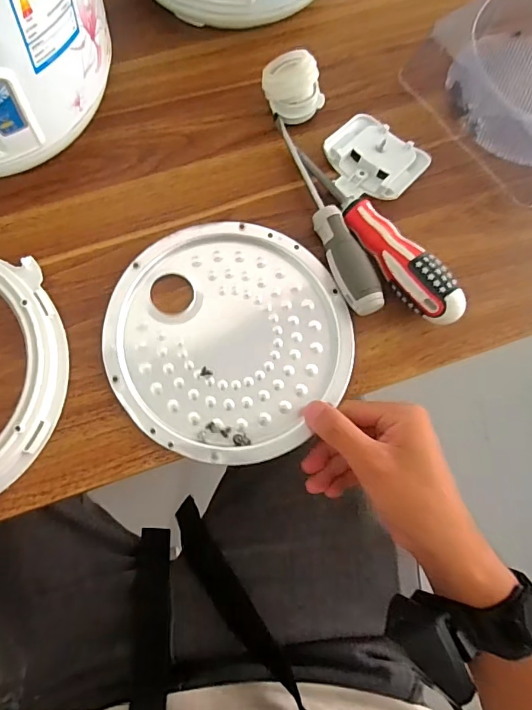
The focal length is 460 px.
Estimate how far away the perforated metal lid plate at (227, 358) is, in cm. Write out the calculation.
Edge pixels: (101, 344), (354, 344)
Actual size across the line of sight ≈ 19.0 cm
Apparent size = 354 - 101 = 253 px
Depth = focal length * actual size / apparent size = 460 * 19.0 / 253 = 34.5 cm
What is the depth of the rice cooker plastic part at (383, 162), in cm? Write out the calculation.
Edge pixels: (339, 128), (404, 193)
Actual size across the line of sight ≈ 7.6 cm
Apparent size = sqrt((404 - 339)^2 + (193 - 128)^2) = 92 px
Depth = focal length * actual size / apparent size = 460 * 7.6 / 92 = 38.0 cm
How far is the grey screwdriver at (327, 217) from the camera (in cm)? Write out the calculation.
Edge pixels: (276, 118), (373, 314)
Actual size across the line of sight ≈ 17.2 cm
Apparent size = sqrt((373 - 276)^2 + (314 - 118)^2) = 219 px
Depth = focal length * actual size / apparent size = 460 * 17.2 / 219 = 36.1 cm
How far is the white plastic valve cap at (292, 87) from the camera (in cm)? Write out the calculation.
Edge pixels: (293, 49), (292, 125)
Actual size across the line of sight ≈ 6.3 cm
Apparent size = sqrt((293 - 292)^2 + (125 - 49)^2) = 76 px
Depth = focal length * actual size / apparent size = 460 * 6.3 / 76 = 38.1 cm
